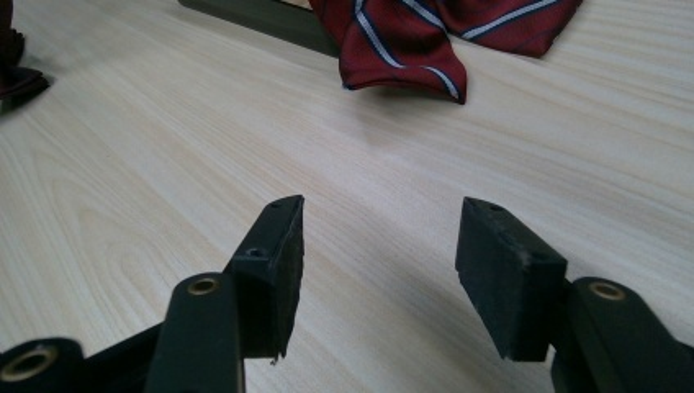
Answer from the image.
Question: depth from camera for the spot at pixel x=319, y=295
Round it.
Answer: approx. 15 centimetres

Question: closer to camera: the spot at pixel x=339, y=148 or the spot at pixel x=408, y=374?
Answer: the spot at pixel x=408, y=374

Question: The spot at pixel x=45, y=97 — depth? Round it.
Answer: approx. 28 centimetres

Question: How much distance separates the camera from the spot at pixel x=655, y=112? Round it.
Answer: approx. 14 centimetres

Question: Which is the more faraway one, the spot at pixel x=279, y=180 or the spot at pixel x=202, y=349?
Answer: the spot at pixel x=279, y=180

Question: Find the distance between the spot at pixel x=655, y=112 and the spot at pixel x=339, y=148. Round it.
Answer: approx. 13 centimetres

